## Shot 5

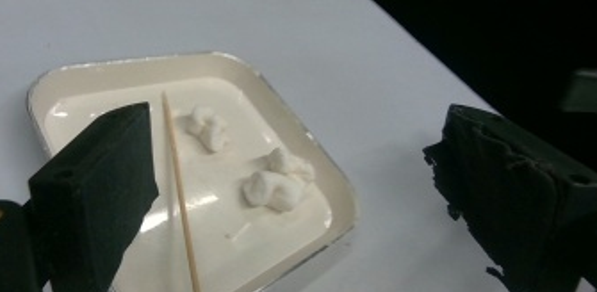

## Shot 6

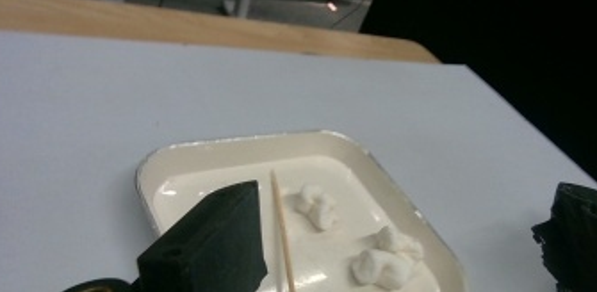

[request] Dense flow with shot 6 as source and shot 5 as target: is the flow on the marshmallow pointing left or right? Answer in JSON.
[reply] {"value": "left"}
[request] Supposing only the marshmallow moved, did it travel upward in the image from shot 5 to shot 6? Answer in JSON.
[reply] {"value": "no"}
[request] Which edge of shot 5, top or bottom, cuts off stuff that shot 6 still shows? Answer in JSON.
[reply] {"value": "top"}
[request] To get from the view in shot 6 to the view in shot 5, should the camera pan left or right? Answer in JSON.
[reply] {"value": "right"}
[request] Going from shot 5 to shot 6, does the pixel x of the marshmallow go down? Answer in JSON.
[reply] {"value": "no"}
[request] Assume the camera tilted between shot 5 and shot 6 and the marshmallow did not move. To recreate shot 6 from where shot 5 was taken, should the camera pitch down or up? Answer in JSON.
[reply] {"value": "up"}
